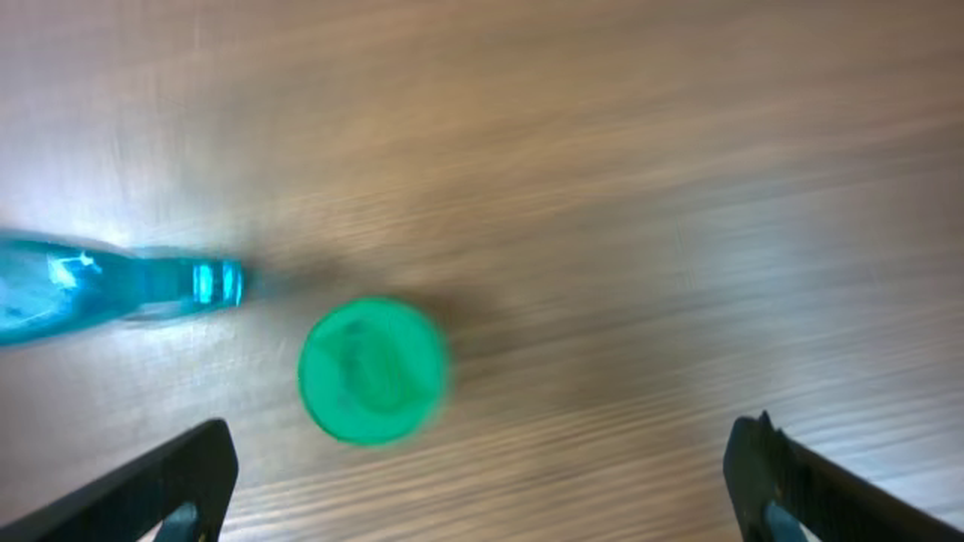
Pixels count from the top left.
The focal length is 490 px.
- Quick check: the green lid wider than 0.03m? (Y/N)
- Y
